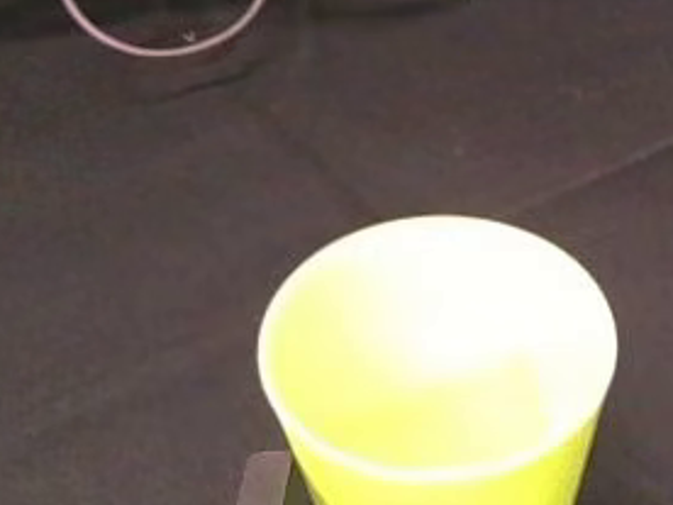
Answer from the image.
What's the distance from my viewpoint to pixel (193, 447)? 263 millimetres
What distance separates pixel (167, 479) from the camera? 256 millimetres
What's the camera depth reading for pixel (6, 206)? 352 millimetres
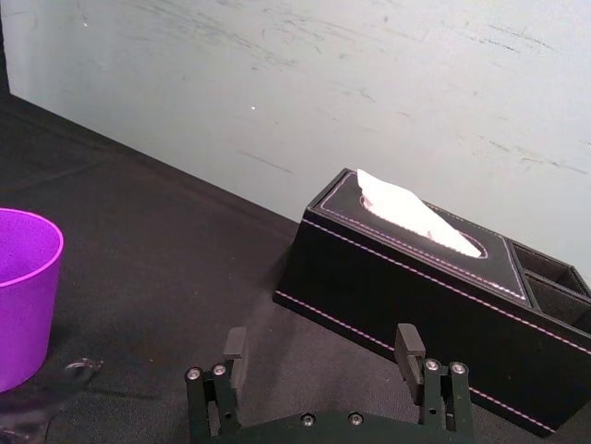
What's the distance from my viewpoint to pixel (223, 253)? 348 millimetres
What distance separates pixel (154, 375) from the camera? 224 millimetres
What's the camera depth reading for pixel (49, 358)? 212 millimetres
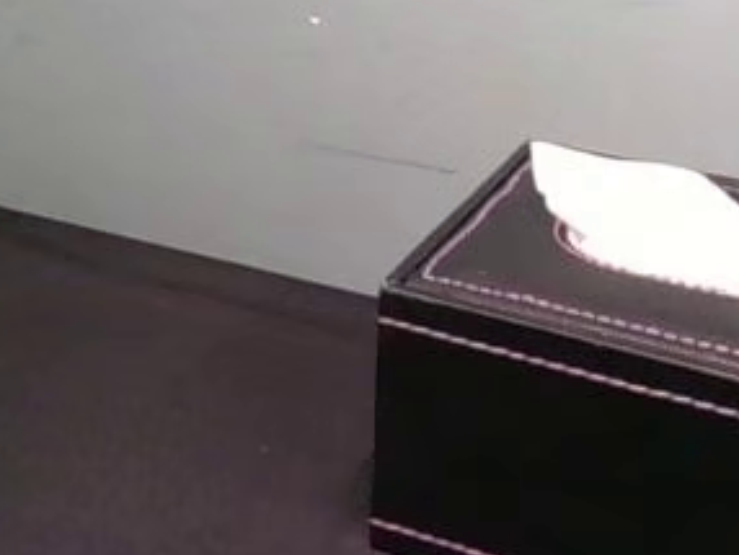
What's the distance from my viewpoint to pixel (471, 32)? 657 millimetres
What distance separates pixel (587, 251) from the camera? 291 millimetres
What's the camera depth reading for pixel (497, 481)? 283 millimetres
